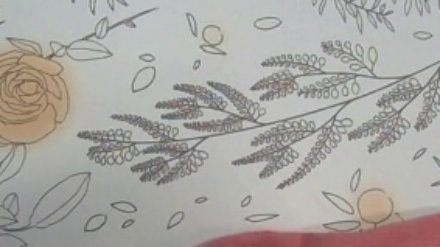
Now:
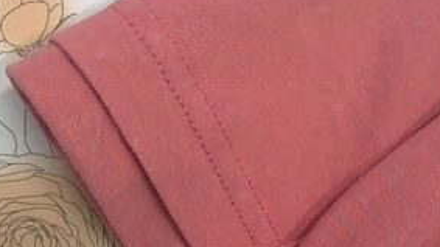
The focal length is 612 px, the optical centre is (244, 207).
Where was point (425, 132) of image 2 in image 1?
out of view
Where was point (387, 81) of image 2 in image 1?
out of view
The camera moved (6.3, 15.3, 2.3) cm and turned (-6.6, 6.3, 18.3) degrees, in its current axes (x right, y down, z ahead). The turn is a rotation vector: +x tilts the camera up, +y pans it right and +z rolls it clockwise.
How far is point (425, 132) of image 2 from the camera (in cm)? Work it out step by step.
In image 1: out of view, so can't triangulate
Estimated depth ≈ 16.5 cm
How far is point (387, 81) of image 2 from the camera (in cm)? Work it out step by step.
In image 1: out of view, so can't triangulate
Estimated depth ≈ 16.5 cm
